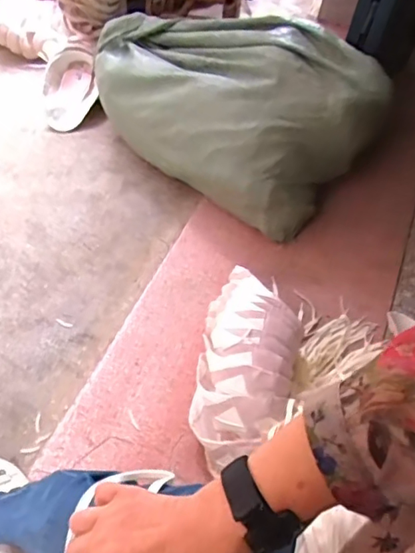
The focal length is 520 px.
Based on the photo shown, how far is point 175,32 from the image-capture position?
127.4 cm

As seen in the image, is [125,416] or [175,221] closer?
[125,416]

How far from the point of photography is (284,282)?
117.9 centimetres

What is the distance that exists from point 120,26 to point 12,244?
61.5cm

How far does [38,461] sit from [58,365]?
0.193 metres

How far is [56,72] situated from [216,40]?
1.885ft

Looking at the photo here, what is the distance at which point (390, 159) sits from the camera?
55.15 inches

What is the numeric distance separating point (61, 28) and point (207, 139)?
83.4 cm

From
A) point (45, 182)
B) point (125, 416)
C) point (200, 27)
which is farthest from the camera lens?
point (45, 182)

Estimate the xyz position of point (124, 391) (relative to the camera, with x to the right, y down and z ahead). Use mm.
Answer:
(-157, 216, 978)

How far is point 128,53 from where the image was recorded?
4.261 feet

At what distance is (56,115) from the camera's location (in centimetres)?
150.1

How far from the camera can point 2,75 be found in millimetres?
1731

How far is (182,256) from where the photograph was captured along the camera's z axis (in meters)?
1.208

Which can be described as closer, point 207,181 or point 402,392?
point 402,392

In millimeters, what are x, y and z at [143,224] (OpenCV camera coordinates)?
(-163, -132, 1302)

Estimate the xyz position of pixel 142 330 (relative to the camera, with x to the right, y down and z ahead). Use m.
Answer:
(-0.134, 0.111, 1.068)

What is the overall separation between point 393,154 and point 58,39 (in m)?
1.094

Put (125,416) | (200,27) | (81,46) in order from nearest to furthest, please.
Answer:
(125,416), (200,27), (81,46)

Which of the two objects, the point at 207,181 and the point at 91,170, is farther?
the point at 91,170

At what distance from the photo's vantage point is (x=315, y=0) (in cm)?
216.8

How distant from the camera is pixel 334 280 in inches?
47.93

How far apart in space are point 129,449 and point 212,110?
2.414 ft
